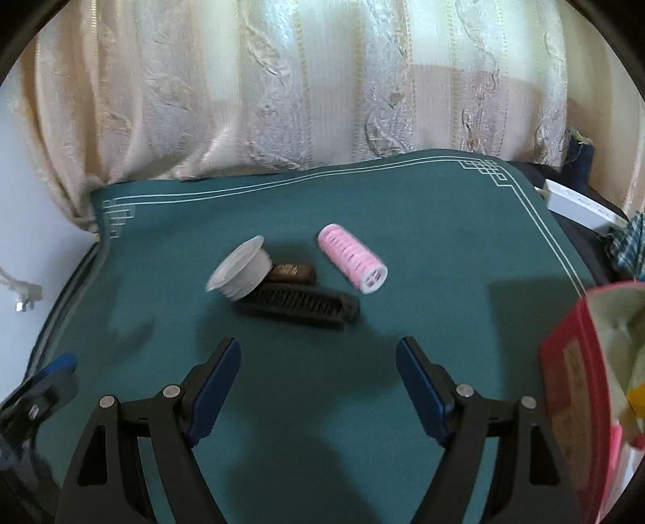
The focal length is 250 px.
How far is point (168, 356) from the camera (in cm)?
18.9
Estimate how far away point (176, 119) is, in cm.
26.7
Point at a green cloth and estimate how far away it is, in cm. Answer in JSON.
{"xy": [319, 435], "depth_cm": 12.8}
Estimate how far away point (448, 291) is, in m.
0.175
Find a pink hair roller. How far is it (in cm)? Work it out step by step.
Position in the image: (359, 264)
Endpoints: (339, 270), (364, 245)
Size in pixels = sqrt((364 - 339)**2 + (270 - 245)**2) = 35 px
Physical size ~ 2.8 cm
Depth = focal length * physical size / size in pixels = 250 * 2.8 / 35 = 20.0 cm
